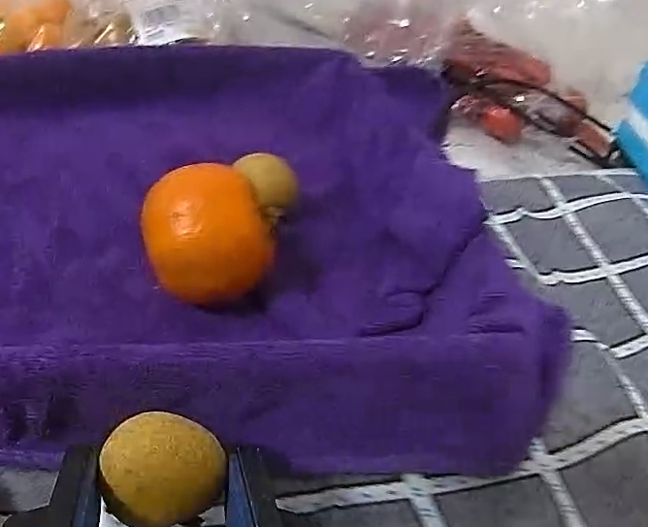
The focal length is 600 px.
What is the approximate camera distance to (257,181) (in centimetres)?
21.1

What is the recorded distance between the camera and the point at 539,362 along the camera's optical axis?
14.9 centimetres

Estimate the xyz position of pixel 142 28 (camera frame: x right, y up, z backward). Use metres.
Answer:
(-0.098, 0.138, -0.316)

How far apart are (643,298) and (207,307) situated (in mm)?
178

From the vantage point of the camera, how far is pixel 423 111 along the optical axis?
313 mm

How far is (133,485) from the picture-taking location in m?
0.10

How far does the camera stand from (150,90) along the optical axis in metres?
0.28

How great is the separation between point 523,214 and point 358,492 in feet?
0.53

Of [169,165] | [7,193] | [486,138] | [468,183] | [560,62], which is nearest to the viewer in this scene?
[468,183]

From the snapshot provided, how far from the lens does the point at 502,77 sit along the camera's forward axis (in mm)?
341

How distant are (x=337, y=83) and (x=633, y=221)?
157mm

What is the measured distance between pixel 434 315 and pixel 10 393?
126mm

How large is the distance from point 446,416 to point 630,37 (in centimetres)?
38.0

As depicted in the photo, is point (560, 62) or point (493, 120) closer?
point (493, 120)

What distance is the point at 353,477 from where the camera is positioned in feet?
0.49

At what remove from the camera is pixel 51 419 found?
0.410 feet

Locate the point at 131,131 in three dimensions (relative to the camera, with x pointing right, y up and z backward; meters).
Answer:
(-0.089, 0.064, -0.267)

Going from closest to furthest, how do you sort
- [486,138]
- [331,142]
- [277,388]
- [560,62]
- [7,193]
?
[277,388]
[7,193]
[331,142]
[486,138]
[560,62]

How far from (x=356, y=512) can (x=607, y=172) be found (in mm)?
241

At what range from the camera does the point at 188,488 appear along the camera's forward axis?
4.10 inches

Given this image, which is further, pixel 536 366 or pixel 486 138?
pixel 486 138

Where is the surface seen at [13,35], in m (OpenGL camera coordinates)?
(-0.183, 0.148, -0.315)

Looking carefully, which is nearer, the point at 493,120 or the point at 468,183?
the point at 468,183
